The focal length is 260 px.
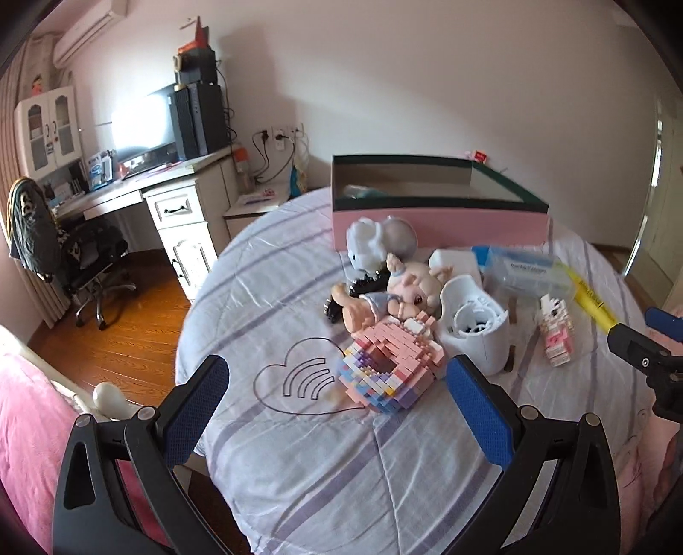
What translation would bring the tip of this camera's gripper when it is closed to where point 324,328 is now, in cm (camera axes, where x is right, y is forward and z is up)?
(-0.8, 5.7, 0.0)

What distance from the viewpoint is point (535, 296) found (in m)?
0.179

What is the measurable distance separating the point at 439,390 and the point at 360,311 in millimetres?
70

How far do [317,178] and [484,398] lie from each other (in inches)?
58.03

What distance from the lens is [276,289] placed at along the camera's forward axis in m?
0.226

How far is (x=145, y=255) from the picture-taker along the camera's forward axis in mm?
1726

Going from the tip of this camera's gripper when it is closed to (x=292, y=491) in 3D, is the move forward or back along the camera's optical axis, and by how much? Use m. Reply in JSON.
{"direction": "back", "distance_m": 0.032}

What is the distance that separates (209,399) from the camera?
8.3 cm

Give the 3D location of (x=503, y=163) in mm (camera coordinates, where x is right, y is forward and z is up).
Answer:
(1042, 1267, 728)

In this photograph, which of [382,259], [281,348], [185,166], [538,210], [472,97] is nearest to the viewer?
[281,348]

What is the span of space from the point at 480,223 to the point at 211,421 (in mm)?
311

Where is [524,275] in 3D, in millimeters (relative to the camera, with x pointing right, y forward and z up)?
(161, 181, 5)

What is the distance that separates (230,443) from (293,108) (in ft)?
4.779

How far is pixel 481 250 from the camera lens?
24.5 cm

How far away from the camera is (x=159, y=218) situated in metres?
0.969

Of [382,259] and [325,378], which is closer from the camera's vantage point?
[325,378]

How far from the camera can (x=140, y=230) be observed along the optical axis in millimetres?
1614

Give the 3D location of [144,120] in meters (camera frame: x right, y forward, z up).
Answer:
(-1.104, 1.003, 0.930)

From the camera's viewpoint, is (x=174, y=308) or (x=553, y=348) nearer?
(x=553, y=348)

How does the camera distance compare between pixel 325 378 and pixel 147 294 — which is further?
pixel 147 294

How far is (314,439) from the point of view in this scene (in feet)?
0.401

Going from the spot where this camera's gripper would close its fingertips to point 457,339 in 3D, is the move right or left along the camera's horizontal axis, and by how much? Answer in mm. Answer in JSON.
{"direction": "right", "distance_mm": 68}

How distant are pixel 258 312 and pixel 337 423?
0.367 ft

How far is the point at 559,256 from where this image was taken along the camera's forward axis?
246 mm

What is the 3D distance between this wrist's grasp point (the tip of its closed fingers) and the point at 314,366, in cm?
3.9

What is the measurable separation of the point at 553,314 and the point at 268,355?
0.213 m

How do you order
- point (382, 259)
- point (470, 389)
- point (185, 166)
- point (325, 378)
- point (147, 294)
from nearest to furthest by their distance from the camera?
point (470, 389) → point (325, 378) → point (382, 259) → point (185, 166) → point (147, 294)
